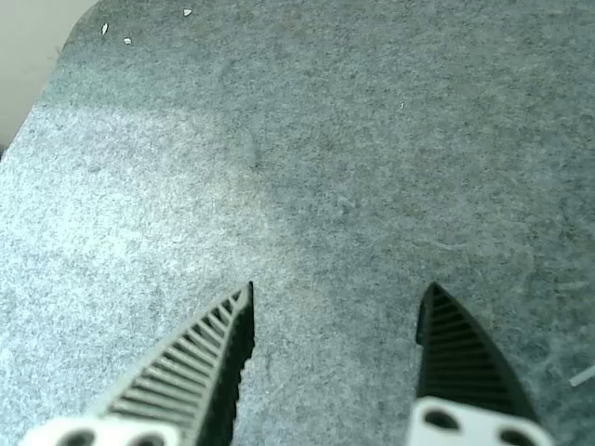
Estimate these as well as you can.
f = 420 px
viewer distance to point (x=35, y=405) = 28 centimetres.
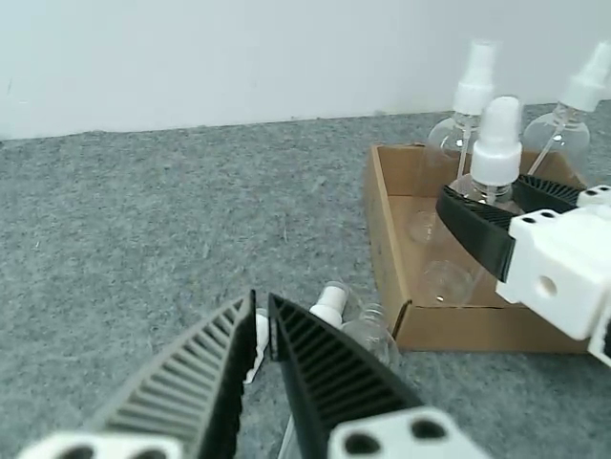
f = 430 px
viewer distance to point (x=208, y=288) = 31 centimetres.
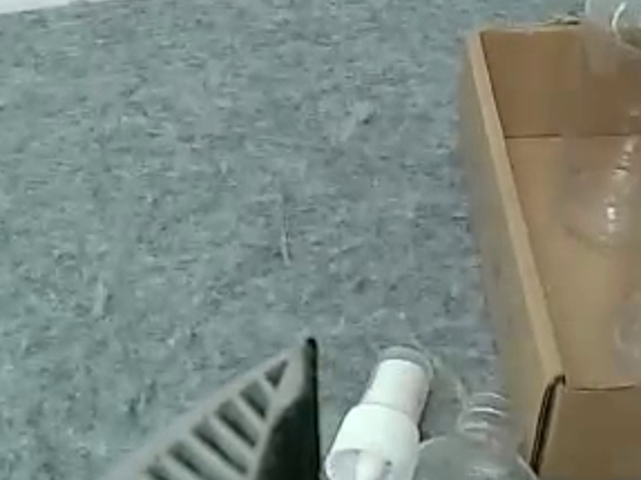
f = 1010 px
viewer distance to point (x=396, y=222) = 36 centimetres.
